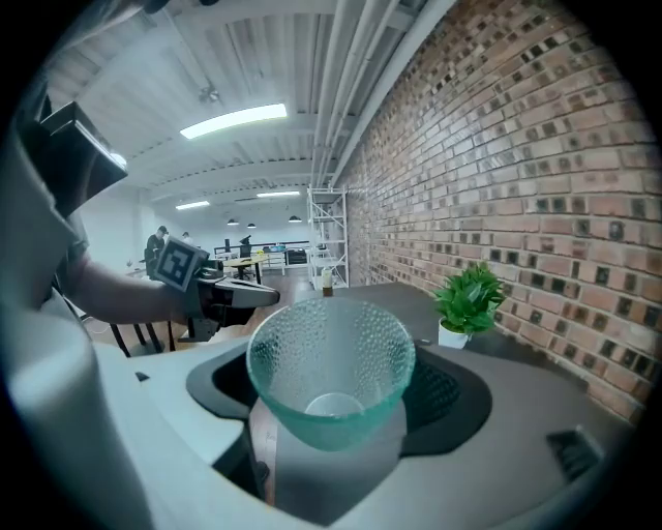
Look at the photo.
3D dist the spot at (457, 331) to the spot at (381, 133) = 1.60 m
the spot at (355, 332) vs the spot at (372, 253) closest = the spot at (355, 332)
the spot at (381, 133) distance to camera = 1.16 m
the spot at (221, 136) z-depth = 1.69 m
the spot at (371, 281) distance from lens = 1.77 m
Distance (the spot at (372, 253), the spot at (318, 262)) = 1.69 m
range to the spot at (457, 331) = 0.36 m
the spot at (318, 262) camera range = 3.20 m
